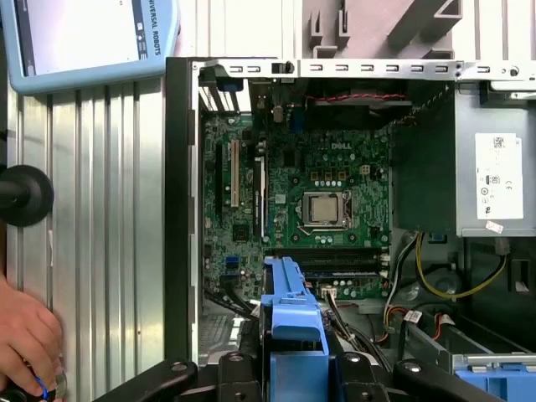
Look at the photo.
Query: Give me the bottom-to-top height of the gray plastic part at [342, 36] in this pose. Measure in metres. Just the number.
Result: 0.030
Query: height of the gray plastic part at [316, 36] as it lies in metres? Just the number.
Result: 0.029
